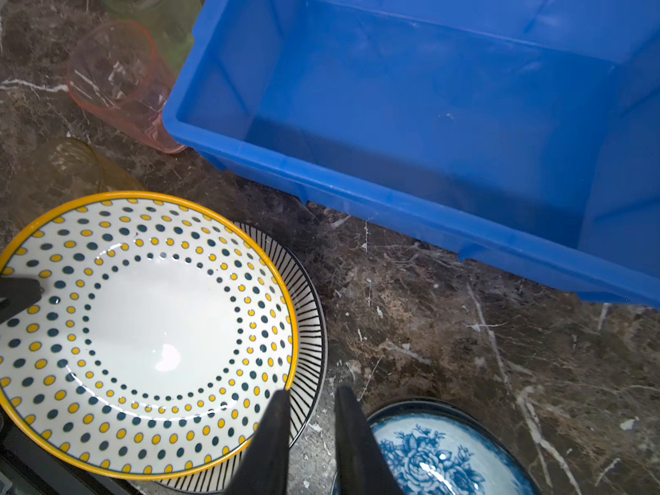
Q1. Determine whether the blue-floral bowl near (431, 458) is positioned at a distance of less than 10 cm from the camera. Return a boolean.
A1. false

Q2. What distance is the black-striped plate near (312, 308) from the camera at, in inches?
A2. Roughly 8.7 in.

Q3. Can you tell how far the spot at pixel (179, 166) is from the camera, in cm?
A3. I'd say 30.5 cm.

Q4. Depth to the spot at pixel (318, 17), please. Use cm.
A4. It's 31.4 cm away.

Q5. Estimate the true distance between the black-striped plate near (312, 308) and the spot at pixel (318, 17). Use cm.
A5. They're about 30.6 cm apart.

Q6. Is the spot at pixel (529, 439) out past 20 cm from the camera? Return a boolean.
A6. true

